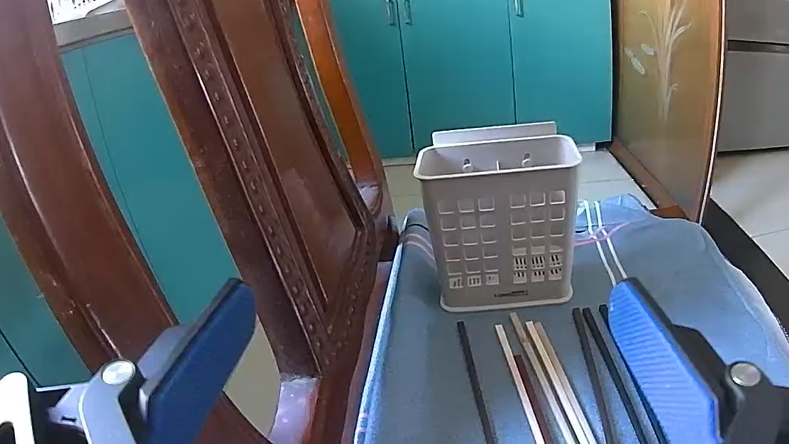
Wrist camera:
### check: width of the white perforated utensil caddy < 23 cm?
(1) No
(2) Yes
2

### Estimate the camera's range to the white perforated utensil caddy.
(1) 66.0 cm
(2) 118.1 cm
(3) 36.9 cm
3

